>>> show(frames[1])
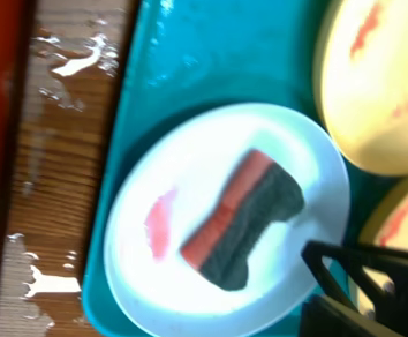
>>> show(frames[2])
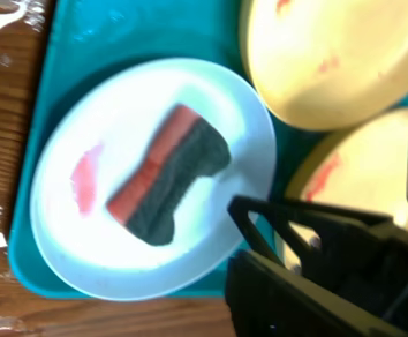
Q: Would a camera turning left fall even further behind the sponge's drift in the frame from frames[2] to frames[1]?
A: yes
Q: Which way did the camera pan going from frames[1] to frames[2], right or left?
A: right
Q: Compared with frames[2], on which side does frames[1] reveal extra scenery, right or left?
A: left
